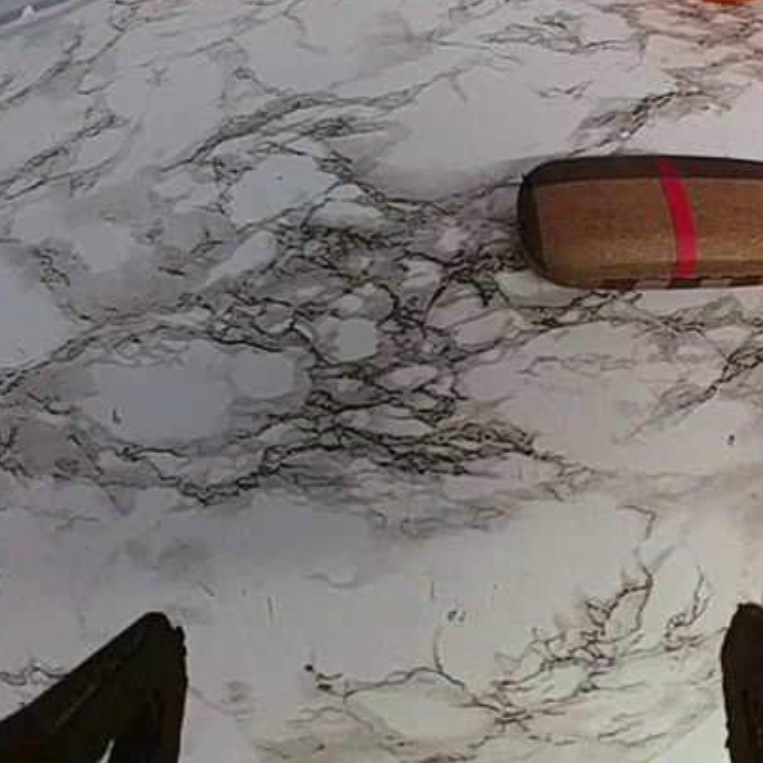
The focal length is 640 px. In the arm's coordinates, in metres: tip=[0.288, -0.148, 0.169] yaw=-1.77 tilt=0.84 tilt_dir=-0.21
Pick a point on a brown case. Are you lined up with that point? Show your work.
Brown case: pixel (604, 222)
Going straight down, the gripper lands at: (450, 612)
Error right in the picture: about 0.069 m
Error up in the picture: about 0.157 m
Picture right, in the arm's axes = (cos(yaw), sin(yaw)) = (cos(-1.77), sin(-1.77)) = (-0.198, -0.980)
Picture up, in the arm's axes = (-sin(yaw), cos(yaw)) = (0.980, -0.198)
Move = error right * picture right + error up * picture up = 0.069 * (-0.198, -0.980) + 0.157 * (0.980, -0.198) = (0.140, -0.099) m
Target = tip + move = (0.288, -0.148) + (0.140, -0.099) = (0.428, -0.247) m
Distance to move = sqrt(0.140^2 + (-0.099)^2) = 0.171 m
Lined up (within 0.02 m)? 0.171 >= 0.02, so no
